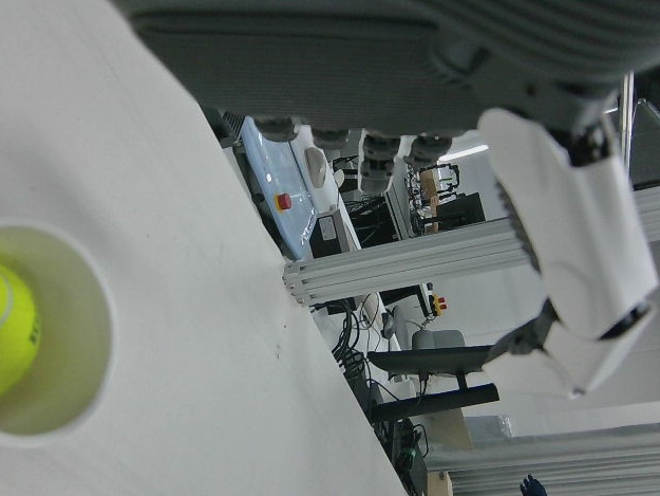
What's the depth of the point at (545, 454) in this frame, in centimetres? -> Roughly 204.6 centimetres.
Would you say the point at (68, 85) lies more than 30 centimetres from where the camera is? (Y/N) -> Y
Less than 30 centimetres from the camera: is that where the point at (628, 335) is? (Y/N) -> Y
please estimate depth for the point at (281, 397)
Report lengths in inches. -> Estimated at 24.1 inches.
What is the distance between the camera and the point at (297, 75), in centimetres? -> 8.6 centimetres, roughly.
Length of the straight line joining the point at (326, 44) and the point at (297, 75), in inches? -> About 0.3 inches, straight-line.
